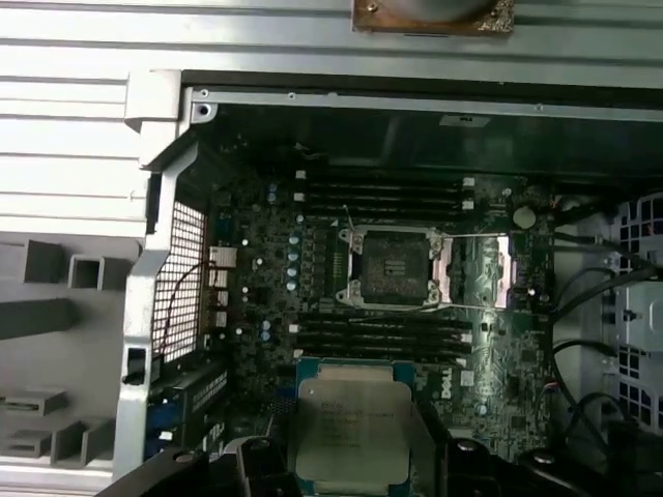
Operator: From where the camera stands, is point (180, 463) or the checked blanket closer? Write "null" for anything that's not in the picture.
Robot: null
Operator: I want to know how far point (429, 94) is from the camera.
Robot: About 22.8 centimeters
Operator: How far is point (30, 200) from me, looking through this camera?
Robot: About 40.6 centimeters
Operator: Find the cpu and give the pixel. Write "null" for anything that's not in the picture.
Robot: (348, 430)
